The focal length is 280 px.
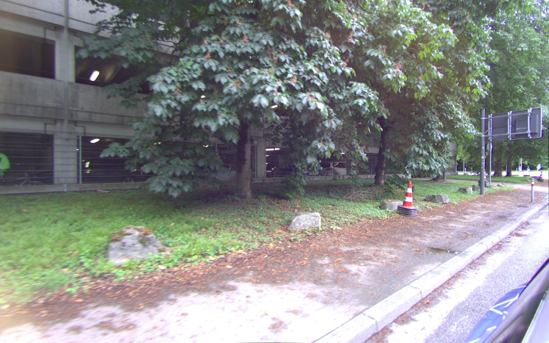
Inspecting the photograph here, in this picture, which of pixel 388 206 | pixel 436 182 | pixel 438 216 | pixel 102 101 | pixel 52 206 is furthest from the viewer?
pixel 436 182

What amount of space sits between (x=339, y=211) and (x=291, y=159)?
6.23 ft

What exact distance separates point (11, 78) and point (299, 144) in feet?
28.2

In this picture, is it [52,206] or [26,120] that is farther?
[26,120]

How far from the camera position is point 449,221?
706cm

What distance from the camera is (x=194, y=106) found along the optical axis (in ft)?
14.5

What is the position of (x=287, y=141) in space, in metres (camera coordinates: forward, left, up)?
(7.20, -0.43, 0.64)

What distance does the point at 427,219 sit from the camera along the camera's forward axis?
23.7ft

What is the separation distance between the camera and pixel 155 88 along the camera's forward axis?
4145 mm

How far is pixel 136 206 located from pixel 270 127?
5.65 metres

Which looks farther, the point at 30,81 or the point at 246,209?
the point at 30,81

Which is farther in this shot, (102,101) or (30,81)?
(102,101)

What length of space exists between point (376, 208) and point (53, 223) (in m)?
7.48

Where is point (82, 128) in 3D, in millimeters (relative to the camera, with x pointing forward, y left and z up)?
(9414, 6256, 1268)

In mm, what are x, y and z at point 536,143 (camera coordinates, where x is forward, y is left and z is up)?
(30291, -28344, 2582)

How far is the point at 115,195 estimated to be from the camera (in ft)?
26.0

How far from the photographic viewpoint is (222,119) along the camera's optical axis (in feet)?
13.8

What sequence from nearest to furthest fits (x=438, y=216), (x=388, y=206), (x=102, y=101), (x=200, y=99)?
(x=200, y=99) < (x=438, y=216) < (x=388, y=206) < (x=102, y=101)

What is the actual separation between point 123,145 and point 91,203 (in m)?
1.91

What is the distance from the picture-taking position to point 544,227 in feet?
23.0

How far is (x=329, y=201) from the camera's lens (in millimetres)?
8867

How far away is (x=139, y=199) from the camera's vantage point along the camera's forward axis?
24.6 feet

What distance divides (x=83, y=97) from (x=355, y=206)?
30.7ft
